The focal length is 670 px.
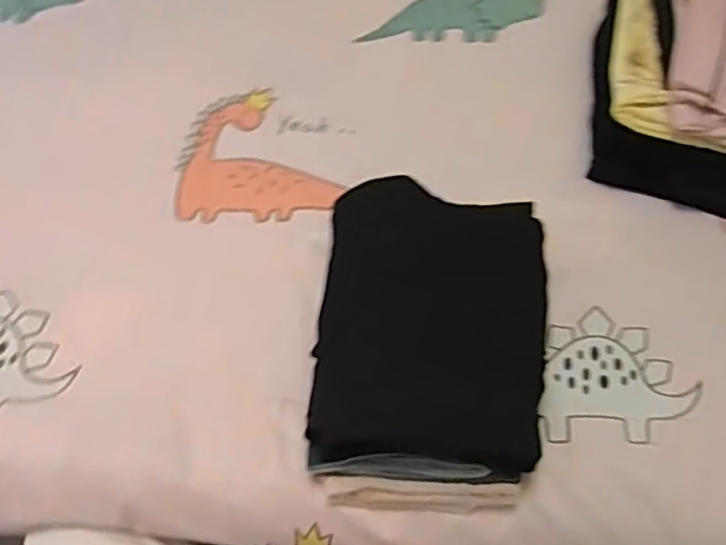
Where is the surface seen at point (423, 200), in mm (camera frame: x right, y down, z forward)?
(61, -70, 661)

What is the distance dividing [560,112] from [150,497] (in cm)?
63.8

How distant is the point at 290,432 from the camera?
62.5 centimetres

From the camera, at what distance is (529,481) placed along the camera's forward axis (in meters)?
0.609

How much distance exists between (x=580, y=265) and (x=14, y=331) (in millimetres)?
601

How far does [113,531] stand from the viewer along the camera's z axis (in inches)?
24.52

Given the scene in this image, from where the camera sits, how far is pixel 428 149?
0.820 metres

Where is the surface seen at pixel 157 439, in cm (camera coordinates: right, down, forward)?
(-18.7, 15.4, 62.2)

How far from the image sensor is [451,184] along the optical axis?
2.643ft

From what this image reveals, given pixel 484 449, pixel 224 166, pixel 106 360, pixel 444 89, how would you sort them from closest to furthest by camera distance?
pixel 484 449
pixel 106 360
pixel 224 166
pixel 444 89

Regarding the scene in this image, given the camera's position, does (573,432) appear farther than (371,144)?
No

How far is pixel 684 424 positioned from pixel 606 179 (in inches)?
11.81

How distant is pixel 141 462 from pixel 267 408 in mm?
120

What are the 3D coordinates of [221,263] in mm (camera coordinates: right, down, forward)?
(-150, -8, 735)

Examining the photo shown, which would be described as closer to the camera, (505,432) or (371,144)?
(505,432)

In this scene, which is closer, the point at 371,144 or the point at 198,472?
the point at 198,472

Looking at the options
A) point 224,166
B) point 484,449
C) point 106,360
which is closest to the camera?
point 484,449

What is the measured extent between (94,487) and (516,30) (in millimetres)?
743

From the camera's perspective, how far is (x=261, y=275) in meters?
0.722

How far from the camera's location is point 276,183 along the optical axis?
787 mm

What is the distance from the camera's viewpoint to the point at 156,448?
61.8 centimetres

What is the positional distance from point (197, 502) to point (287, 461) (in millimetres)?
88

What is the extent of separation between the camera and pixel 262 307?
69.9 centimetres
